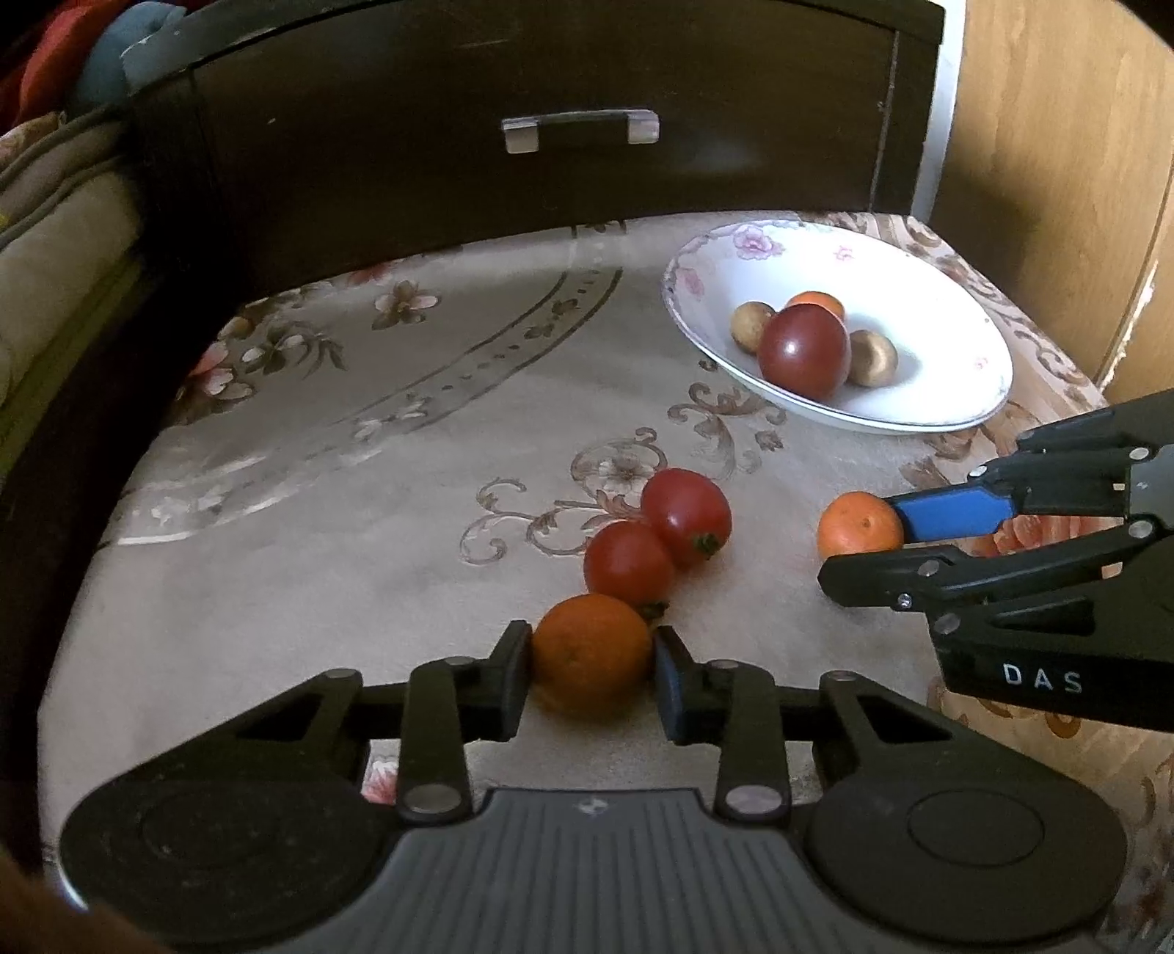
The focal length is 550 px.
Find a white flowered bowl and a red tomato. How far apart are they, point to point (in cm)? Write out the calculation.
White flowered bowl: pixel (952, 382), depth ≈ 21.2 cm
Red tomato: pixel (682, 505), depth ≈ 16.4 cm
Offset in the image plane ≈ 15.4 cm
Depth offset = 21.2 - 16.4 = 4.8 cm
Total distance = √(offset in the image plane² + depth offset²) = √(15.4² + 4.8²) = 16.1 cm
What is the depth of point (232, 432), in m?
0.219
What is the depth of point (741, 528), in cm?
18.5
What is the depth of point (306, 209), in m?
0.250
